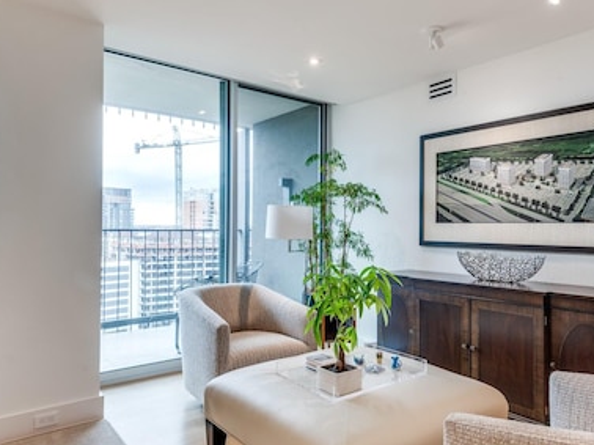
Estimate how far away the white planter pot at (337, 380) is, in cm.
200.4
